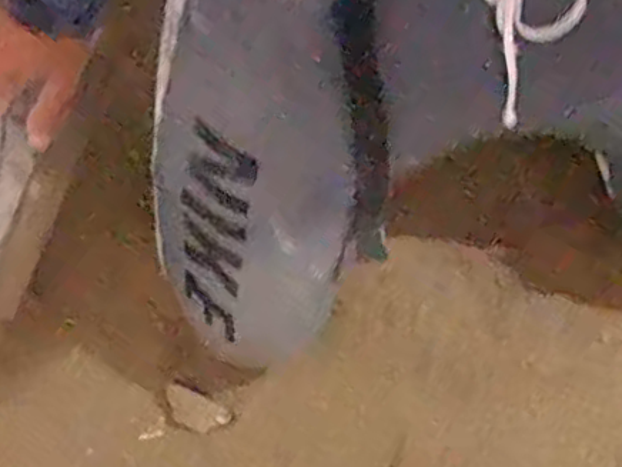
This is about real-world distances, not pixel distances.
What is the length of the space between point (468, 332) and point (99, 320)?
34.8 cm

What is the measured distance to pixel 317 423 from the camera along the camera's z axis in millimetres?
775

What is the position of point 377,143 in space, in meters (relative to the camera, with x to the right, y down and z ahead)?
(0.047, -0.065, 0.621)

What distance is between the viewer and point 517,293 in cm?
81.1

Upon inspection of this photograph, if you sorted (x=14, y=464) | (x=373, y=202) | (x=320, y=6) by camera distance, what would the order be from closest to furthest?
1. (x=320, y=6)
2. (x=373, y=202)
3. (x=14, y=464)

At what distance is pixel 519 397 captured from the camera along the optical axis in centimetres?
78.9

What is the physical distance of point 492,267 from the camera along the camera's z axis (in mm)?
813

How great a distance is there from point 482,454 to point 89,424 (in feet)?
1.18

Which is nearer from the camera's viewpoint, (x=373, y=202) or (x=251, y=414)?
(x=373, y=202)

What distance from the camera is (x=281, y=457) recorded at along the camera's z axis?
0.77 m

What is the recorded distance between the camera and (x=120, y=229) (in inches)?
31.21

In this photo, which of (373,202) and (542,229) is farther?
(542,229)

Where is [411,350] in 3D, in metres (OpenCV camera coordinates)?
(0.093, 0.110, 0.797)

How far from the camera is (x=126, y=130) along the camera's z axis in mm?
782

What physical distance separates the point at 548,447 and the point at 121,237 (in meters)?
0.44

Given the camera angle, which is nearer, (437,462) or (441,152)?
(441,152)

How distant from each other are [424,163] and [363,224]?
68mm

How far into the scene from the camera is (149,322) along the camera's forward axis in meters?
0.79

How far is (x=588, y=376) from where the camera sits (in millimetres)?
800

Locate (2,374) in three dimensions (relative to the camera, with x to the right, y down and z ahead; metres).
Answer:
(-0.285, 0.130, 0.753)

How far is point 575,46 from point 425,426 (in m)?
0.35

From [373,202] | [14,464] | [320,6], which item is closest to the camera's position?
[320,6]

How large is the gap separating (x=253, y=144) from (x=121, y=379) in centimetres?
29.4
